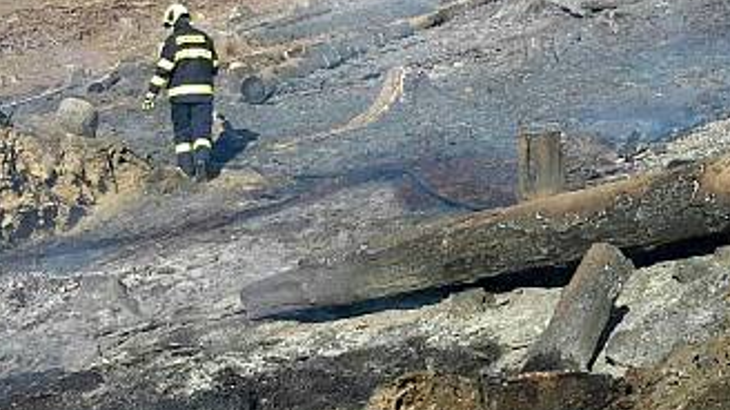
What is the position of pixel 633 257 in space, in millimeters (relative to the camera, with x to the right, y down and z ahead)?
(1420, 277, 7036)

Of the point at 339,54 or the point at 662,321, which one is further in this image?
the point at 339,54

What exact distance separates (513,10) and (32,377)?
32.5 ft

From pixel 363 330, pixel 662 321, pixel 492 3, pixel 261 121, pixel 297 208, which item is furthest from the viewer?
pixel 492 3

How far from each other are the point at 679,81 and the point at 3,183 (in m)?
6.29

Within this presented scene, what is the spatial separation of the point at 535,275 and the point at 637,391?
5.67ft

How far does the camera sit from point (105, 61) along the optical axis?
21.1 metres

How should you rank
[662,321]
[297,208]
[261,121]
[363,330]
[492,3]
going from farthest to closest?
1. [492,3]
2. [261,121]
3. [297,208]
4. [363,330]
5. [662,321]

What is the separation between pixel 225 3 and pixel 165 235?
12564 mm

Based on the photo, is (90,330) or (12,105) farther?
(12,105)

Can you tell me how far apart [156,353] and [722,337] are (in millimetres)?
3559

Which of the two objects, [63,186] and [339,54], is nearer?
[63,186]

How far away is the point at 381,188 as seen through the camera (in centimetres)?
1090

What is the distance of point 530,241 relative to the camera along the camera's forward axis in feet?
23.3

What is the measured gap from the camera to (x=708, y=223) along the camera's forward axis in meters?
6.74

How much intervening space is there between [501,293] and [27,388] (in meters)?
2.84

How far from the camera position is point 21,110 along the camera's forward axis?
1792 cm

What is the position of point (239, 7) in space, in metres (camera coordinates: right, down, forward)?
(-2.11, -3.31, 22.46)

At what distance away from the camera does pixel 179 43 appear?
12.2m

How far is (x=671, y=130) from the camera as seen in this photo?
35.6 ft

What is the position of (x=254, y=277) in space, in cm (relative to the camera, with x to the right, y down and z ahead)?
(-76, 50, 940)

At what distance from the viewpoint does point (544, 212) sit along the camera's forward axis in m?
7.12

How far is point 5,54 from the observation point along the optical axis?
22.7 meters
